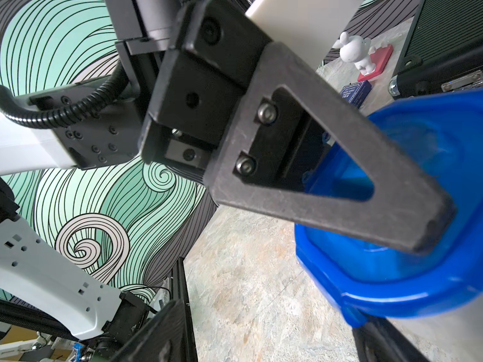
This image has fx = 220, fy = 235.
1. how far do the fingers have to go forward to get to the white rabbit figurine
Close to 14.8 inches.
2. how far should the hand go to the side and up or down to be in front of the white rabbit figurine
Move the gripper 6.1 inches right and 4.9 inches up.
